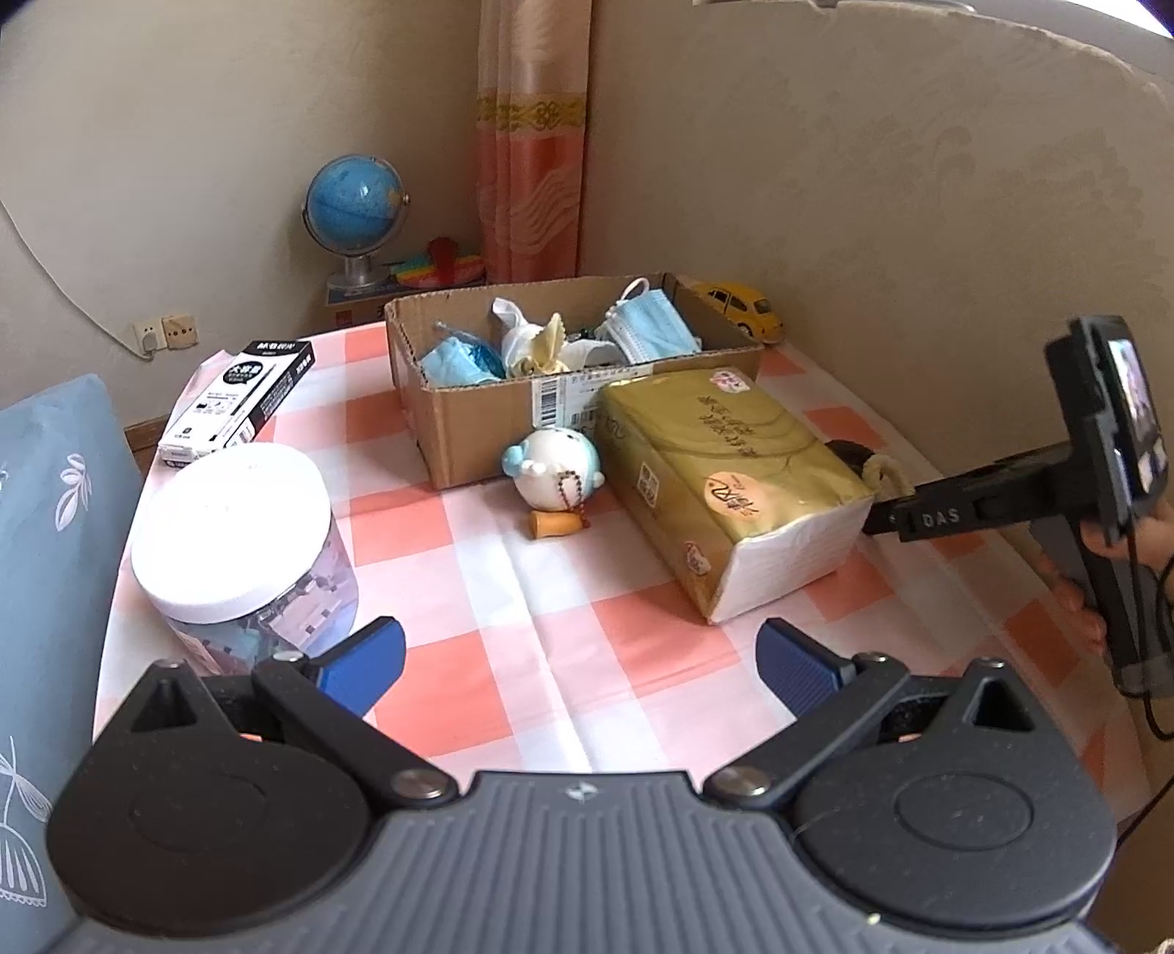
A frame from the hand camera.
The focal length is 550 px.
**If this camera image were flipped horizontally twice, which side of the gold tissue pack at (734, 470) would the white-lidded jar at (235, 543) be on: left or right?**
left

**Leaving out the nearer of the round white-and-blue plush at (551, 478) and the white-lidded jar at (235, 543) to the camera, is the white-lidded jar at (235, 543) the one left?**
no

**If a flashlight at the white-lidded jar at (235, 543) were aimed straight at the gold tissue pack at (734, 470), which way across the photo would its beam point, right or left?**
right

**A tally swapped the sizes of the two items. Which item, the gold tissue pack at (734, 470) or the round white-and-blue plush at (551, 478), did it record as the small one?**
the gold tissue pack

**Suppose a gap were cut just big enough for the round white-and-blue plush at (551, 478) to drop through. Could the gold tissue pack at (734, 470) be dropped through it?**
no

